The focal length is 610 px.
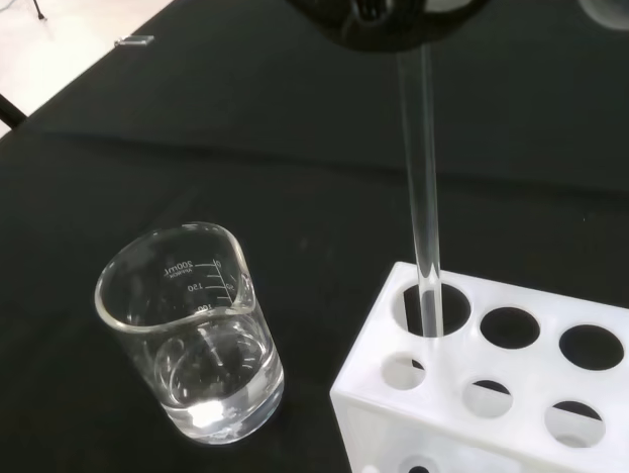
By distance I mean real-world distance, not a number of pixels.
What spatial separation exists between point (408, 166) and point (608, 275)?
0.156 meters

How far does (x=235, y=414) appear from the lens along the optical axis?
0.309m

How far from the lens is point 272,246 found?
0.424 meters

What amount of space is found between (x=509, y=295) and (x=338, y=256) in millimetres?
171

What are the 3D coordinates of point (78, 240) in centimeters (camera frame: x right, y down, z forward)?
(-17.7, 0.3, 46.6)

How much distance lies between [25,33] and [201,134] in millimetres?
2722

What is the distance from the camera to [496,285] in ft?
0.824

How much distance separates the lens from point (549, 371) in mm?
219

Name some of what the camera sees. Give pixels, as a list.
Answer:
- glass rod (424, 187)

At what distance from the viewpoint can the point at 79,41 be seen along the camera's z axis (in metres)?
2.658

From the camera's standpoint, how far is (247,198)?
46.8cm

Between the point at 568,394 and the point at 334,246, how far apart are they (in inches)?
8.67

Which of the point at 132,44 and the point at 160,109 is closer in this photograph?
the point at 160,109

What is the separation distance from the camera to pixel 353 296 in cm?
37.8

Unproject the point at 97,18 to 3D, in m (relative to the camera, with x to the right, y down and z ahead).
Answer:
(-0.978, -0.983, 2.815)

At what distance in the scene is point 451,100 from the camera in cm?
51.7

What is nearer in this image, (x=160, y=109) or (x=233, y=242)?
(x=233, y=242)

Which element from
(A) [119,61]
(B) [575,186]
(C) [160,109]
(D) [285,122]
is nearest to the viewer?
(B) [575,186]
